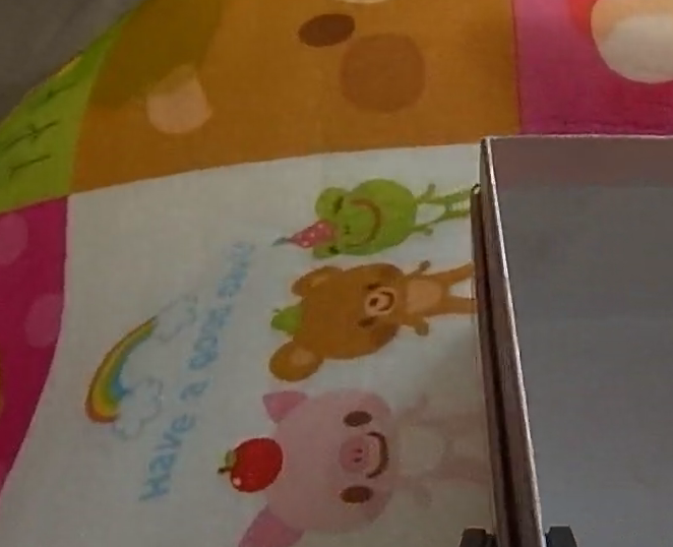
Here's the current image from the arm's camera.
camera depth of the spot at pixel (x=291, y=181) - 306 mm
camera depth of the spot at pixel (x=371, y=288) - 252 mm
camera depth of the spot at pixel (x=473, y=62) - 310 mm
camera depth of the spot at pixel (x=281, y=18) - 329 mm
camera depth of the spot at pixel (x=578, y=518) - 162 mm
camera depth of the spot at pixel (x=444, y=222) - 275 mm
